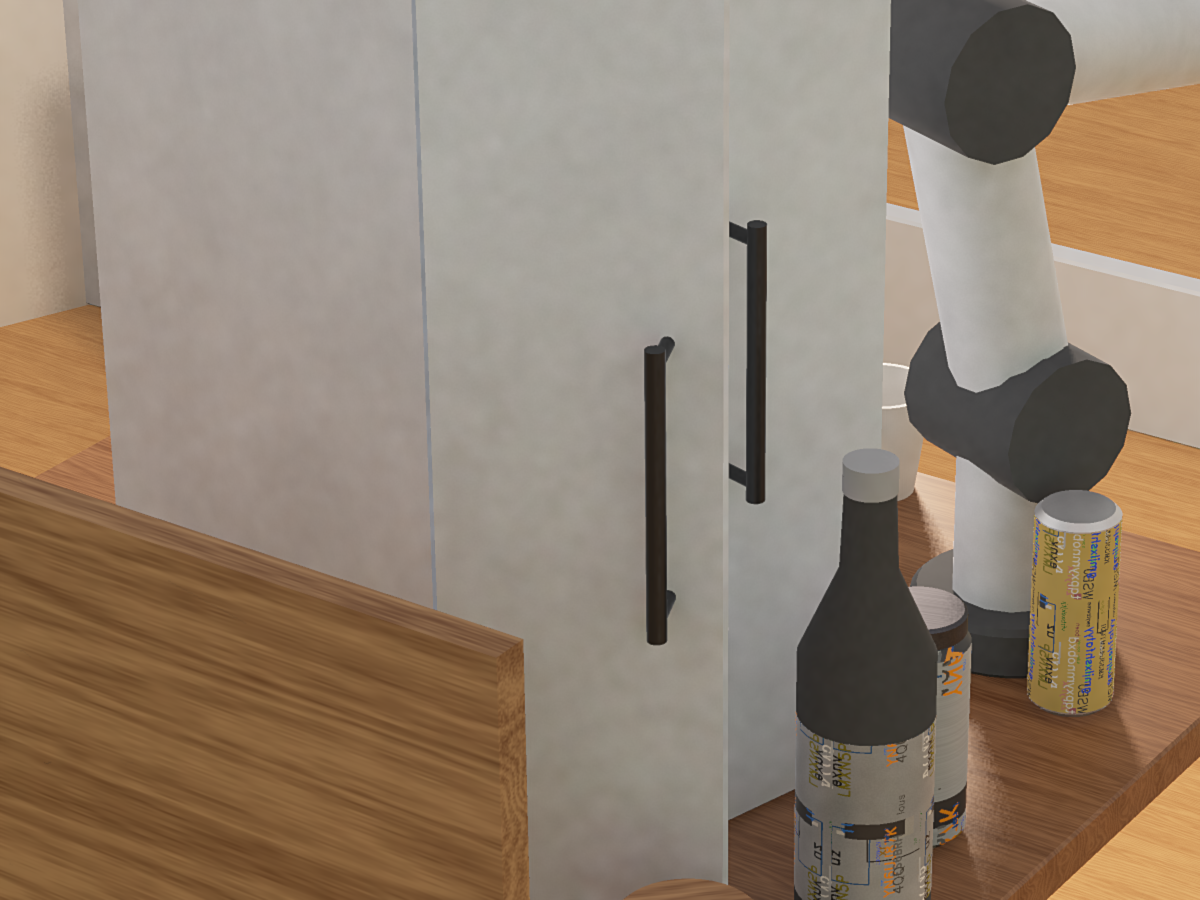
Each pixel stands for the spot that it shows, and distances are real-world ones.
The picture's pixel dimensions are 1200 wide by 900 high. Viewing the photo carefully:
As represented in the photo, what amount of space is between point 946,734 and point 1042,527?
0.18m

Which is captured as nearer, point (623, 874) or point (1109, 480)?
point (623, 874)

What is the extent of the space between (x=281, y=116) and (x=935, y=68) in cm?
40.1

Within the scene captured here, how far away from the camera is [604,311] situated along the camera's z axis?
1.99 m

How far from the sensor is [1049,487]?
7.872 feet

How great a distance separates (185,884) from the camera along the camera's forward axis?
1.87 meters

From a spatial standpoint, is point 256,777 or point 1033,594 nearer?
point 256,777

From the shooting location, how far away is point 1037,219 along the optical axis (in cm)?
233.7

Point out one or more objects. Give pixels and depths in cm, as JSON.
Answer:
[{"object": "can", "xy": [1074, 602], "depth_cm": 236.6}]

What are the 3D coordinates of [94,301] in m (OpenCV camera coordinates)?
(-0.667, -0.196, 5.155)

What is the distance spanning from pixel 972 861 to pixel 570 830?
26.7 cm

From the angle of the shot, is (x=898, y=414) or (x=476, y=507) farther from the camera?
(x=898, y=414)

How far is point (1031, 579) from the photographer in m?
2.45

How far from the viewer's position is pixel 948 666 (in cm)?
221.4

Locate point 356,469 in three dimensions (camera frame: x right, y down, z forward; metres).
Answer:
(-0.132, 0.011, 2.117)

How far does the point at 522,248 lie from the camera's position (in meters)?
1.98

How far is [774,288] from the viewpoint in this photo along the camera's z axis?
2.17 metres

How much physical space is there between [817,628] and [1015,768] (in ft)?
1.03
